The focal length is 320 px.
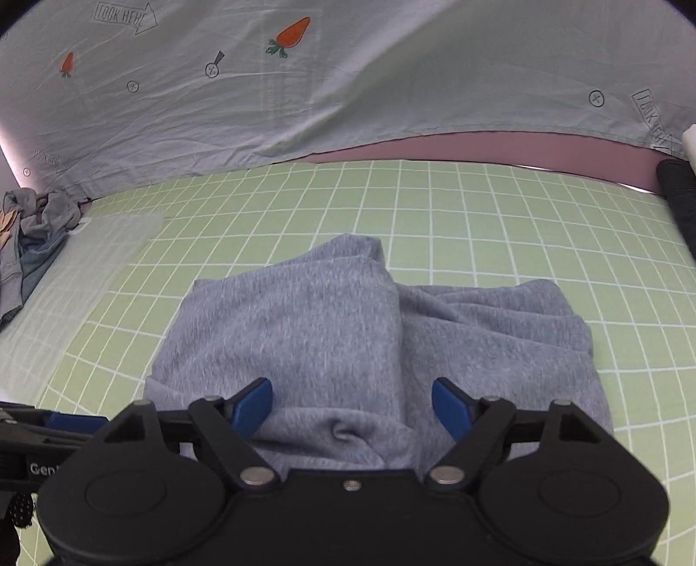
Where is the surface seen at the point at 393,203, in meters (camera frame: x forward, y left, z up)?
(0.351, -0.043, 0.110)

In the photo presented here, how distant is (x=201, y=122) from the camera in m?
0.442

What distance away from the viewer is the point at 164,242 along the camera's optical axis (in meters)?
0.368

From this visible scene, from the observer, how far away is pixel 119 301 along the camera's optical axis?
307 millimetres

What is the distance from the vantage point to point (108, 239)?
1.346 ft

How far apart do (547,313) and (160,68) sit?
63.2cm

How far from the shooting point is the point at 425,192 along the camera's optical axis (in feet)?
1.187

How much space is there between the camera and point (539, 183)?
0.360 meters

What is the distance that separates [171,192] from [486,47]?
53.5cm

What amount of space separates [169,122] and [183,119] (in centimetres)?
3.8

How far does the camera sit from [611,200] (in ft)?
1.079

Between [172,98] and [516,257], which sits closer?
[516,257]

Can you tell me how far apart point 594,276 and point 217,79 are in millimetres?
556

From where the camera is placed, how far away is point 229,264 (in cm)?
31.8

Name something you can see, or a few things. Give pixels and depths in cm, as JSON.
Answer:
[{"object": "garment", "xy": [339, 314], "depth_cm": 16.9}, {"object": "pale backdrop cloth", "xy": [348, 87], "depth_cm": 36.5}]

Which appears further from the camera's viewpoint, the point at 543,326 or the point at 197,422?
the point at 543,326

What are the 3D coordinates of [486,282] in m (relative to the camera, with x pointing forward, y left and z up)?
(0.260, -0.112, 0.017)

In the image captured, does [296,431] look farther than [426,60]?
No
